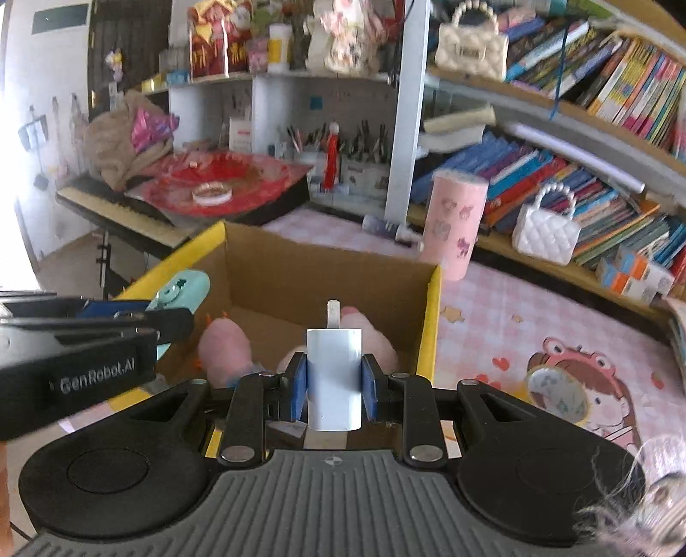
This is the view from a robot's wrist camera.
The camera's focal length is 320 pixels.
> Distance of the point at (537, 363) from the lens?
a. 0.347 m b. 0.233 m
a.
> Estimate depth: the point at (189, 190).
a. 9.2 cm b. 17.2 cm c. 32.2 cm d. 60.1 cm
d.
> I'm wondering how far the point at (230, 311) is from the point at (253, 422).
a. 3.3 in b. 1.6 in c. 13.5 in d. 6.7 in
c.
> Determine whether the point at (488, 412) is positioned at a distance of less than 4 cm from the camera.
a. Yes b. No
b.
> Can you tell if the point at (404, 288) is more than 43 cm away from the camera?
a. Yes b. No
b.
